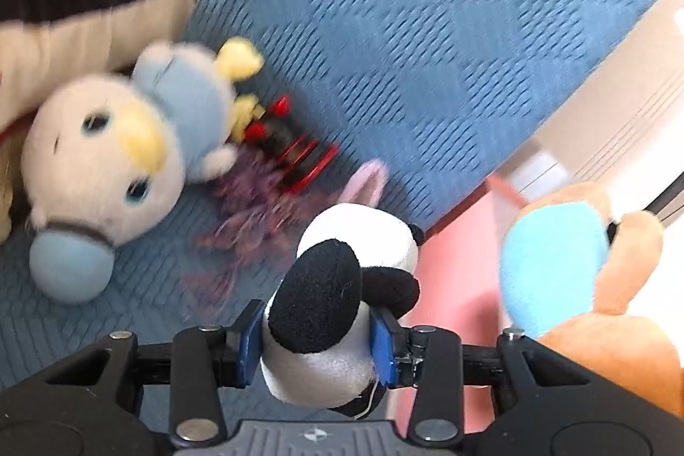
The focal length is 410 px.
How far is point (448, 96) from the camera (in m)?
0.370
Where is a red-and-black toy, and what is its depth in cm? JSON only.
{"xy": [296, 146], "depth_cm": 40.8}
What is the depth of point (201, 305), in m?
0.317
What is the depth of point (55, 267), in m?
0.226
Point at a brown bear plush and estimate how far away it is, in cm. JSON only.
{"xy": [605, 286], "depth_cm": 17.2}
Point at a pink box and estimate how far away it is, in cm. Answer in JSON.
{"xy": [457, 264], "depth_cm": 41.2}
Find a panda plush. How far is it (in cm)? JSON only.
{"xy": [345, 303], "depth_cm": 12.7}
